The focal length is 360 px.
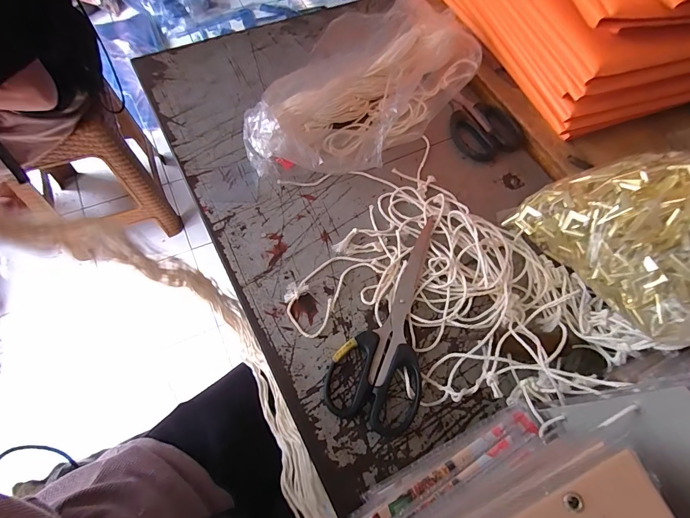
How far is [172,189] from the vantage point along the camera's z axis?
4.523 feet

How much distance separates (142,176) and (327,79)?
90.7cm

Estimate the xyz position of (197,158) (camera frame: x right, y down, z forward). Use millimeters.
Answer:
(-151, -103, 373)

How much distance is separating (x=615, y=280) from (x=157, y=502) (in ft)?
1.505

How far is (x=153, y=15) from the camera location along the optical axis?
1686mm

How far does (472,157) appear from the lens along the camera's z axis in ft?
1.326

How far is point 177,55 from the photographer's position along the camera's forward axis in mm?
430

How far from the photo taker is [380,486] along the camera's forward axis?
246 millimetres

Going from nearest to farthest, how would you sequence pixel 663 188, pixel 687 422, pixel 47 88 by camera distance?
pixel 687 422 → pixel 663 188 → pixel 47 88

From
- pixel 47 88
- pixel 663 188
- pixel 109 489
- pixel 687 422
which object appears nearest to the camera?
pixel 687 422

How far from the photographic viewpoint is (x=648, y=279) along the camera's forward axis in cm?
24.2

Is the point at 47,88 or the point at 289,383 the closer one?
the point at 289,383

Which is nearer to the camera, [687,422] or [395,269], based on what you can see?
[687,422]

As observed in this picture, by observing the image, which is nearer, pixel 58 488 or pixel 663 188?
pixel 663 188

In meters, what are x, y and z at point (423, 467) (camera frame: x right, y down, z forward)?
(0.053, 0.144, 0.247)

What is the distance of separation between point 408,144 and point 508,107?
5.25 inches

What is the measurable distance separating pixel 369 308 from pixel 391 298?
21mm

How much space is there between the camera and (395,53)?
1.321ft

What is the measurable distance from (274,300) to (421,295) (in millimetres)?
132

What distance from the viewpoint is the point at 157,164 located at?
1.381m

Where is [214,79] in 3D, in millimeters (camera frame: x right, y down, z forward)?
(-149, -205, 418)

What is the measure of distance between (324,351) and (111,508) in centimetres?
26.1

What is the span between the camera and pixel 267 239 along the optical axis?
34.2 centimetres
